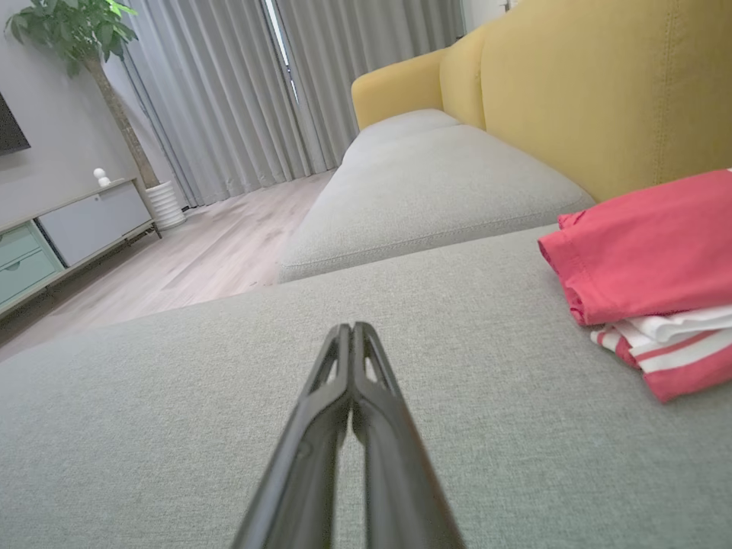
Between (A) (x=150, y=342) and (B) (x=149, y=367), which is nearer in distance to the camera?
(B) (x=149, y=367)

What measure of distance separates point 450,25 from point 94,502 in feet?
12.276

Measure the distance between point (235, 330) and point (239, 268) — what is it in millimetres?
1472

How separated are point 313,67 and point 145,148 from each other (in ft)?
5.603

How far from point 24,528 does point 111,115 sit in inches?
150.82

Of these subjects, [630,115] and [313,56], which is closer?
[630,115]

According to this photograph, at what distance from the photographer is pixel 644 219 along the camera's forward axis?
0.856 ft

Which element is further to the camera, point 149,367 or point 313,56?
point 313,56

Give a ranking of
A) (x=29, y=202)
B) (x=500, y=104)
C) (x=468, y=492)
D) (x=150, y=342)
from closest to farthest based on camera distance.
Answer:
(x=468, y=492) < (x=150, y=342) < (x=500, y=104) < (x=29, y=202)

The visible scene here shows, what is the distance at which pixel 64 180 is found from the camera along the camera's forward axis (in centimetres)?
257.1

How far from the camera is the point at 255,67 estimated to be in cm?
340.5

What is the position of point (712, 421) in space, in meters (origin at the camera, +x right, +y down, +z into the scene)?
(0.167, 0.070, 0.177)

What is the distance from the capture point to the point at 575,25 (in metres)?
0.649

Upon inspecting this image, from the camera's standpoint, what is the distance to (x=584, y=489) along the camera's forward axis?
0.163 meters

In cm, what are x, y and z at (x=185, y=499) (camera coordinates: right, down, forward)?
(-10.5, 13.2, 20.4)

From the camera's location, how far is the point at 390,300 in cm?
34.7

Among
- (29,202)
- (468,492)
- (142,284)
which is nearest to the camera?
(468,492)

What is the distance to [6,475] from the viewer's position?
0.258 meters

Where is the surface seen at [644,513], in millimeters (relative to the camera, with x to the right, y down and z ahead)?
(116, 99, 150)

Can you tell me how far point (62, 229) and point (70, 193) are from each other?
66.2 cm

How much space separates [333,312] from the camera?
350 millimetres

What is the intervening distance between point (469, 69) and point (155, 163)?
10.364ft

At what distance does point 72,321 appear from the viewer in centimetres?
174.0
